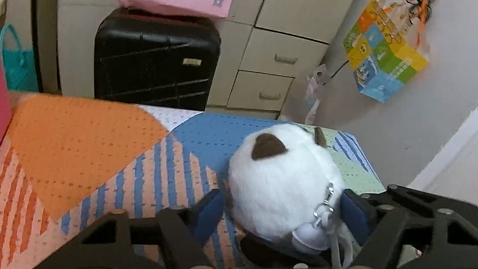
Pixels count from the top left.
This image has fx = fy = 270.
the white plush est. width: 6.3 cm
